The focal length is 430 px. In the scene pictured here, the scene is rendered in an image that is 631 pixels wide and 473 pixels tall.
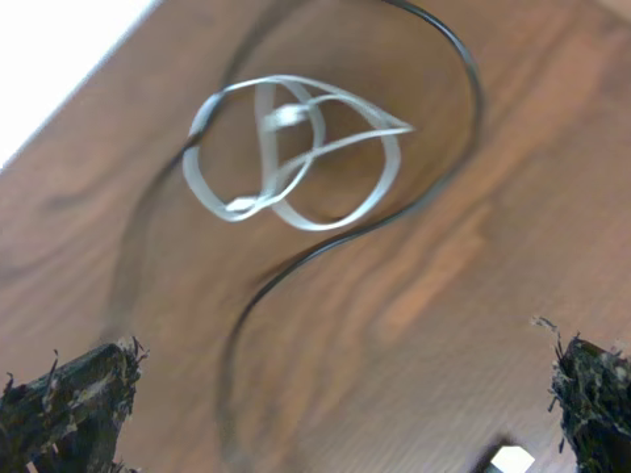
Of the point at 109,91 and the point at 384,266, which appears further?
the point at 109,91

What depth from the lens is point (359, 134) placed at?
1.021 feet

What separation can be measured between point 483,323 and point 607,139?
14.4cm

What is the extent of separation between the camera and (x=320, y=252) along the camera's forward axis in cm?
30.2

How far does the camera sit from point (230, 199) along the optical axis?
32.9 centimetres

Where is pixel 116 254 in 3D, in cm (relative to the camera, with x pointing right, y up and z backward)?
(-15.8, -1.4, -34.7)

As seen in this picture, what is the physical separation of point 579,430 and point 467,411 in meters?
0.189

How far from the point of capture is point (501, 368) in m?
0.257

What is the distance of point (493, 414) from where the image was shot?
25.3cm

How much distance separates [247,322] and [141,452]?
12.0 cm

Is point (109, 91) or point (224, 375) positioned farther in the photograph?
point (109, 91)

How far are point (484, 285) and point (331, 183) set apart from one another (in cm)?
12.6

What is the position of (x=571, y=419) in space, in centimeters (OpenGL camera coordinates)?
(5.5, -4.0, -8.9)

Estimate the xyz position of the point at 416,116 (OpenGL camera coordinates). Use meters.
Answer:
(0.072, 0.086, -0.303)

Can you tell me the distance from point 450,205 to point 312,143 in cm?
11.1

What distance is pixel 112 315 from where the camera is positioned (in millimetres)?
337

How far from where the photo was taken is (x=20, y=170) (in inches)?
15.38

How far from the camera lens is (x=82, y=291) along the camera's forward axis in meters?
0.349

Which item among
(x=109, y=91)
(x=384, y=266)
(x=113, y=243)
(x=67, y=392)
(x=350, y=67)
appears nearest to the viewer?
(x=67, y=392)

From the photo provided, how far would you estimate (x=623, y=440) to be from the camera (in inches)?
3.09

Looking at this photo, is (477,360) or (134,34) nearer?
(477,360)

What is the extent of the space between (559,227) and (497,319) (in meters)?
0.071

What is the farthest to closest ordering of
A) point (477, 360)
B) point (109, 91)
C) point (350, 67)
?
point (109, 91) → point (350, 67) → point (477, 360)
